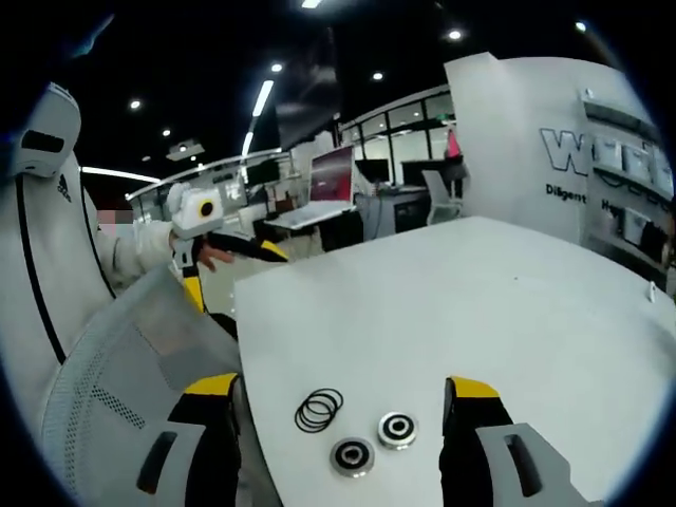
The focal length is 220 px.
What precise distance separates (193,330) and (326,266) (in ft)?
1.30

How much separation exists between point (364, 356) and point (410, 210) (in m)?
2.12

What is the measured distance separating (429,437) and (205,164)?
5946 mm

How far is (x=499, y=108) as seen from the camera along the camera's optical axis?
1281mm

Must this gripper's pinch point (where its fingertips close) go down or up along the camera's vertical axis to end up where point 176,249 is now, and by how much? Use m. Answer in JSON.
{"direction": "up", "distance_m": 0.088}

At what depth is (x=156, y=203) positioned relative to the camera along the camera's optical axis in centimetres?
360.8

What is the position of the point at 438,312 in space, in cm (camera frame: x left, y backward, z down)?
(-17.4, -36.6, 7.8)

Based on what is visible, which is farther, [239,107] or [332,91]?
[239,107]

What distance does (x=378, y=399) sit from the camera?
0.748 ft

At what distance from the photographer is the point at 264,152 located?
4.62 meters

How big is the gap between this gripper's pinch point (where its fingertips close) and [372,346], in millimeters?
202

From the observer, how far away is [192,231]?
0.26 meters

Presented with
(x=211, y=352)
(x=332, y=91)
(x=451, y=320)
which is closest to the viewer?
(x=211, y=352)

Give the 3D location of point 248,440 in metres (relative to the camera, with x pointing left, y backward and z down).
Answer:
(0.106, -0.183, 0.198)

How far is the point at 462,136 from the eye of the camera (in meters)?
1.82

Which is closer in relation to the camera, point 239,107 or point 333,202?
point 333,202

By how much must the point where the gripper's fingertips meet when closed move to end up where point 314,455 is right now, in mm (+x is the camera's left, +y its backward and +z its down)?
(31, -42, 129)

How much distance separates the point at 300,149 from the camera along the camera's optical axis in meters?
4.54

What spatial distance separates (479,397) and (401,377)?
0.20 meters

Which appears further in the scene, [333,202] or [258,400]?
[333,202]

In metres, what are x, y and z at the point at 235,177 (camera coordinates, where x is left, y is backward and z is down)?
(2.483, -4.512, -2.126)

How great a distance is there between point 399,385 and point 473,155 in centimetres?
241.2

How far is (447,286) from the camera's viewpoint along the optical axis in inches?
17.27

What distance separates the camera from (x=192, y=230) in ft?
0.86

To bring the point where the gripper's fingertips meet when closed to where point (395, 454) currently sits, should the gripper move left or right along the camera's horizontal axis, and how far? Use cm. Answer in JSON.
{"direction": "right", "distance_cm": 5.0}

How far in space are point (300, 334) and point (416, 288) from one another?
25.2cm

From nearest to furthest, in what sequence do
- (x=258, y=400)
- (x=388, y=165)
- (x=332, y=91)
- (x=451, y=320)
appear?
(x=258, y=400), (x=451, y=320), (x=332, y=91), (x=388, y=165)
